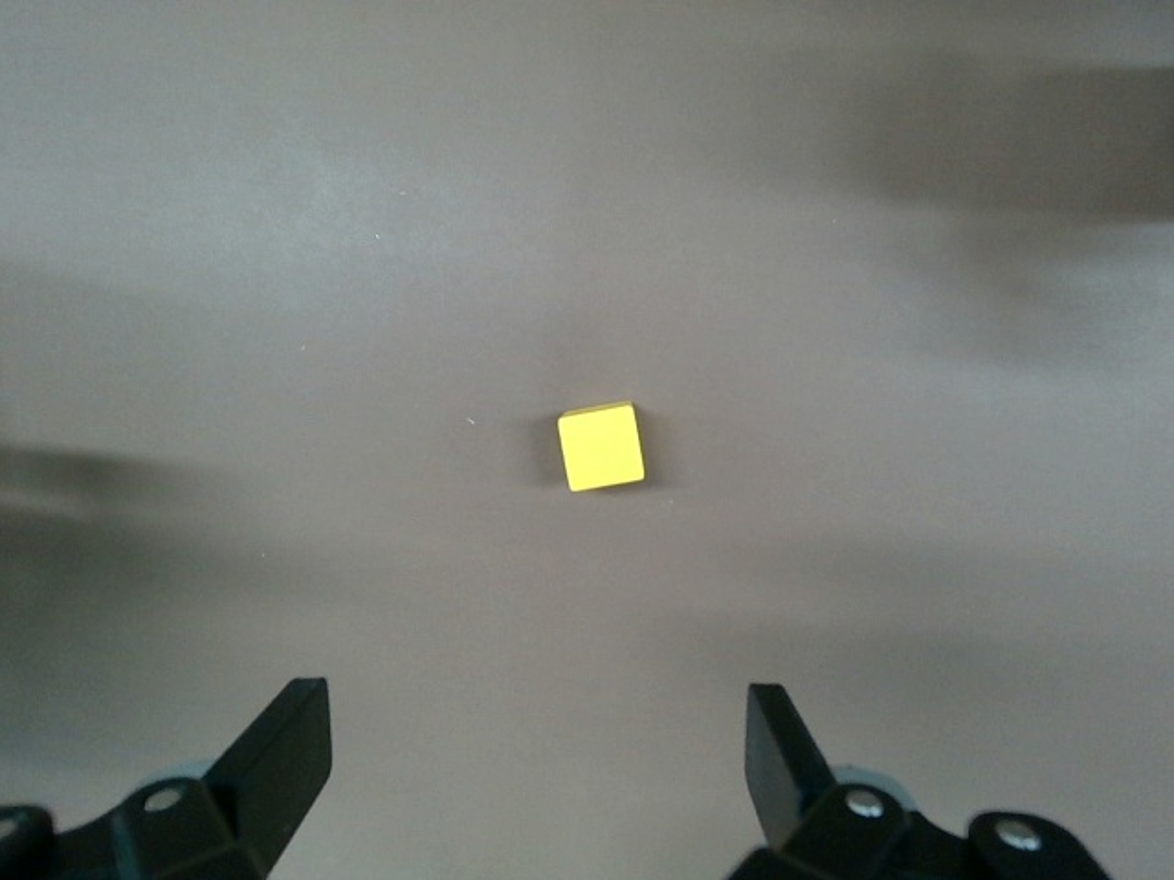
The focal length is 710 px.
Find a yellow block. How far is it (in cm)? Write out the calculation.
Pixel: (604, 448)
Endpoints: (561, 454), (641, 441)
Span in pixels = √((641 - 561)² + (454 - 441)²) = 81 px
Physical span ≈ 5.2 cm
Depth = focal length · physical span / span in pixels = 710 · 5.2 / 81 = 45.6 cm
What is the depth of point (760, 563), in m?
0.51
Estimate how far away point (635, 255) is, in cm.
48.9
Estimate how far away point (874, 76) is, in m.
0.47
